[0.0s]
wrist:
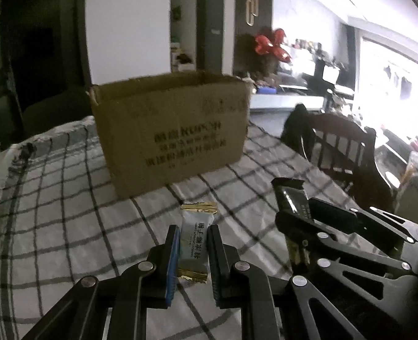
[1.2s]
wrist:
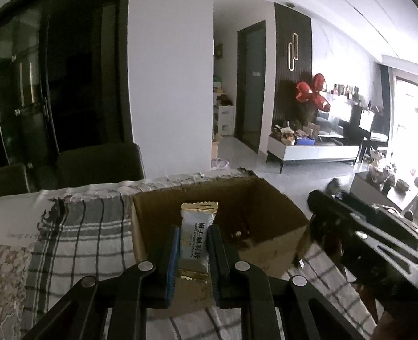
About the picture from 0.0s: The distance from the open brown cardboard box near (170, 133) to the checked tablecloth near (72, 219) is 19.6 cm.
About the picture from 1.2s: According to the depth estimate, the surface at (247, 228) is 38.6 cm from the camera.
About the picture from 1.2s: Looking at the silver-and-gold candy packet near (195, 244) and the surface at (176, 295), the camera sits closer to the silver-and-gold candy packet near (195, 244).
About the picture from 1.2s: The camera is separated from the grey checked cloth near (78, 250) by 31.9 cm.
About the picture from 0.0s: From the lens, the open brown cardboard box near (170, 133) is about 24.3 cm away.
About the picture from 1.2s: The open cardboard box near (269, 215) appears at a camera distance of 32.2 cm.
